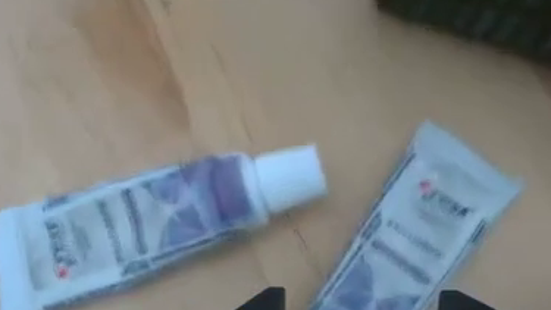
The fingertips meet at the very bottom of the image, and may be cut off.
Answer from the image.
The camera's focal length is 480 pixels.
Wrist camera up/down from the gripper axis toward the white-and-purple toothpaste tube at (443, 202): up
